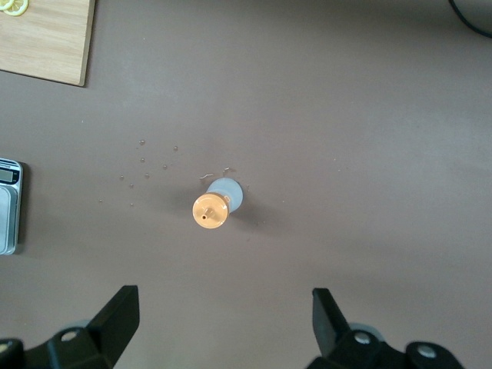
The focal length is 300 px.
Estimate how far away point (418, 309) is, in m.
0.606
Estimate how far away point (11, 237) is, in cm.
61.7
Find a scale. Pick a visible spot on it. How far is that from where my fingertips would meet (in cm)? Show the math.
Where the fingertips would meet: at (228, 294), depth ≈ 16.4 cm
Scale: at (11, 169), depth ≈ 60.6 cm
Ahead = object depth - fingertip depth = 60.6 - 16.4 = 44.2 cm
Right of the fingertips ≈ -47.6 cm
Down from the fingertips ≈ -9.3 cm
Distance = √(ahead² + right² + down²) = √(44.2² + (-47.6)² + (-9.3)²) = 65.6 cm
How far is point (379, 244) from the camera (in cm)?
59.4
